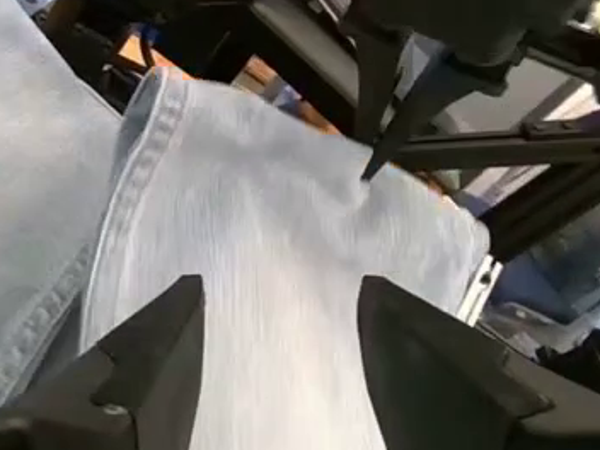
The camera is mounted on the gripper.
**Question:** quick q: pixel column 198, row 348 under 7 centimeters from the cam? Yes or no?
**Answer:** no

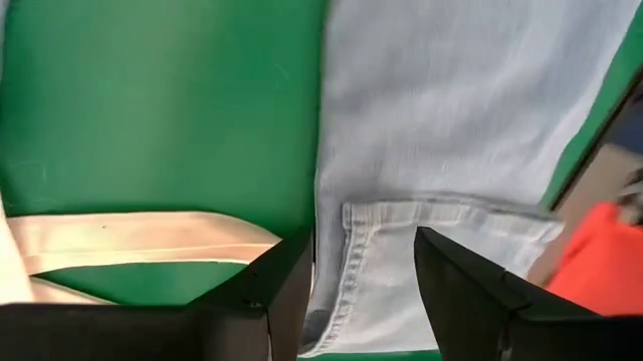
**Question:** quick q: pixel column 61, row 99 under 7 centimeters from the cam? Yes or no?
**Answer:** no

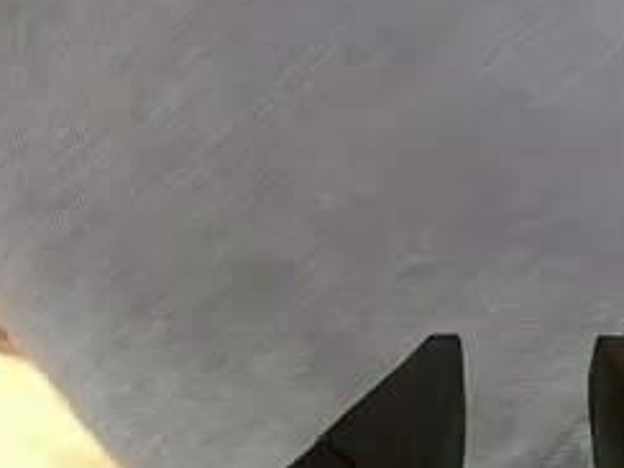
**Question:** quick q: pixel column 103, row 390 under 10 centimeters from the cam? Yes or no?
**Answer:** no

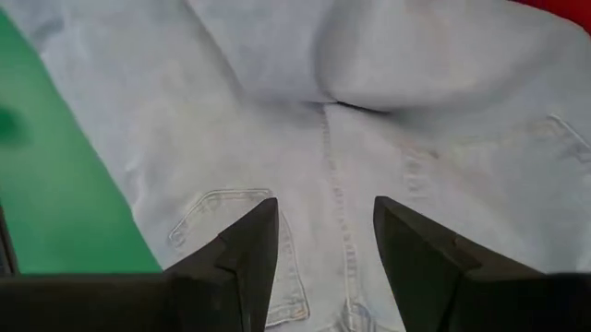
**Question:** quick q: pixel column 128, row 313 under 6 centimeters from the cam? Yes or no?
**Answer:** yes

